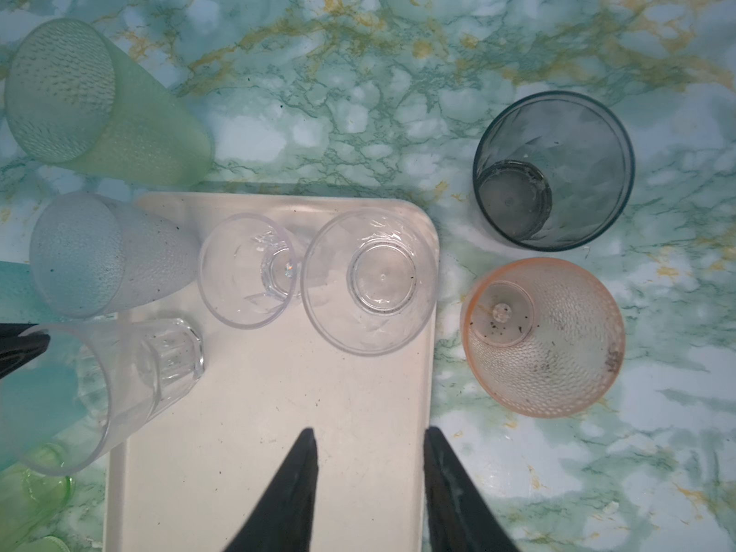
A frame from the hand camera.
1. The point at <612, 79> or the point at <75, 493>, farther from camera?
point at <75, 493>
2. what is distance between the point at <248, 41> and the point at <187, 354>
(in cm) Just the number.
25.0
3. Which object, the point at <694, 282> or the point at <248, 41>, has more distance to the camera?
point at <248, 41>
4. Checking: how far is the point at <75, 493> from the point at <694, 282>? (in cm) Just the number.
53.6
